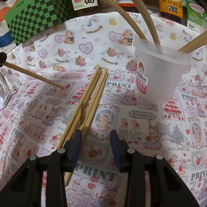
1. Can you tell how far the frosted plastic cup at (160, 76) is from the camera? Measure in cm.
11.4 centimetres or so.
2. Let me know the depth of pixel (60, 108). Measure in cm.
Somewhere near 17.2 centimetres.
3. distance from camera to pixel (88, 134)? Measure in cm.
13.4 centimetres.
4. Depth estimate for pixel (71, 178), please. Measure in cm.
Somewhere near 9.2 centimetres.
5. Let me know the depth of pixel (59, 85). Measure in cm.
20.8 centimetres from the camera.
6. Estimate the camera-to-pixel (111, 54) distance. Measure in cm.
The depth is 20.8 centimetres.
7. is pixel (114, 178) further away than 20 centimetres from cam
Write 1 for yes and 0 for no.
0
